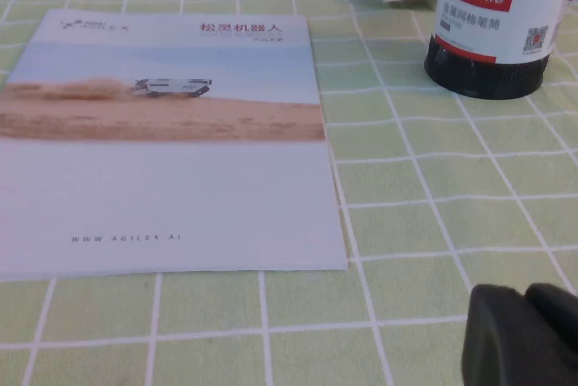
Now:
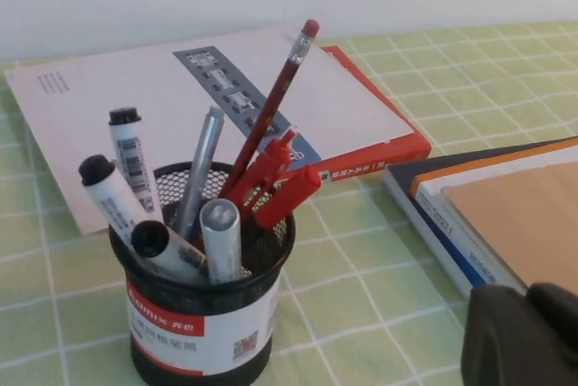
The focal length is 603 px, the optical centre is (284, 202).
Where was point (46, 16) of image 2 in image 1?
out of view
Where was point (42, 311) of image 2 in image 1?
[354, 44]
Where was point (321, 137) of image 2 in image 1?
out of view
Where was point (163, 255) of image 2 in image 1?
out of view
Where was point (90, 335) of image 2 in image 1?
[392, 58]
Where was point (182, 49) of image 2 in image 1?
out of view
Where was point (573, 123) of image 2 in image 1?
out of view
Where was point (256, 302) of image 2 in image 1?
out of view
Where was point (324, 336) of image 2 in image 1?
out of view
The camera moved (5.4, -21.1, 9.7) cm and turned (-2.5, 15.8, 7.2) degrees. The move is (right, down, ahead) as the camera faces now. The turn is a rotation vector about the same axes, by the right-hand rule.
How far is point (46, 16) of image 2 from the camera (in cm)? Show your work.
Same point in image 1: out of view, so can't triangulate
Depth ≈ 56.1 cm
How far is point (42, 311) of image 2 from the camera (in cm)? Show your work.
Same point in image 1: (354, 44)
Lens distortion: small
Corrected for the turn = (354, 44) rotated by (2.5, -15.8, -7.2) degrees = (164, 16)
Disparity in y = 16 - 311 = -295 px
Pixels from centre = 16 - 202 = -186 px
Depth = (focal length * move down - pixels from centre * move ahead) / disparity = (603 * (-21.1) - (-186) * 9.7) / (-295) = (-12723.3 - (-1804.2)) / (-295) = -10919.1 / (-295) = 37.0 cm
